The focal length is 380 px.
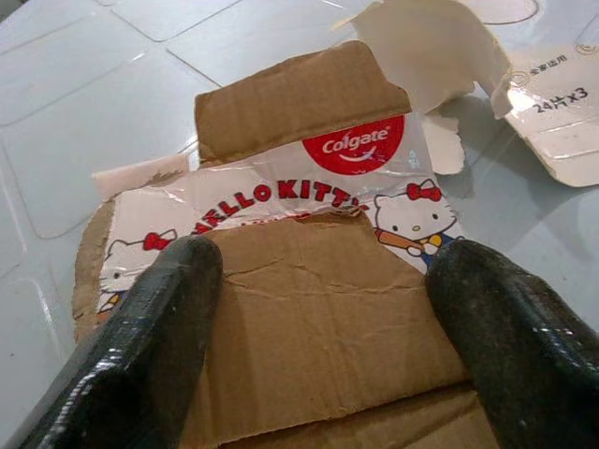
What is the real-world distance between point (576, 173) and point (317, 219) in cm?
9.0

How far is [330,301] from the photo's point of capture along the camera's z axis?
0.326 ft

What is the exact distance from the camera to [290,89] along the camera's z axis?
129 mm

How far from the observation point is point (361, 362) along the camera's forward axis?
3.50 inches

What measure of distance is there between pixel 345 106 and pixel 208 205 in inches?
2.18

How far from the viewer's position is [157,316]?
2.56 inches

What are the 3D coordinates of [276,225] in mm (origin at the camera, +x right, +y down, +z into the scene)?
(-7, 0, 117)

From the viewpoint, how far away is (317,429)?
3.28 inches

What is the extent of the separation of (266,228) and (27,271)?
0.296 feet

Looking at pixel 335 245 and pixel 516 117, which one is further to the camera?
pixel 516 117

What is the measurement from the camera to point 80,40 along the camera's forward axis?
273mm

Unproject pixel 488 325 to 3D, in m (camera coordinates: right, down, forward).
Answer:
(0.038, 0.020, 0.076)

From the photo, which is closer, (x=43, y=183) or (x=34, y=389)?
(x=34, y=389)

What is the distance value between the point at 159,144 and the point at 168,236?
73 millimetres

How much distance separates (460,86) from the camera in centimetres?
14.9

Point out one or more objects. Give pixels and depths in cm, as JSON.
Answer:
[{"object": "brown panel", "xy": [318, 318], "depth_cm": 9.7}]

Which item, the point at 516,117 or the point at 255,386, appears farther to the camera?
the point at 516,117

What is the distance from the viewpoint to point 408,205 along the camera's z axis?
0.386 ft
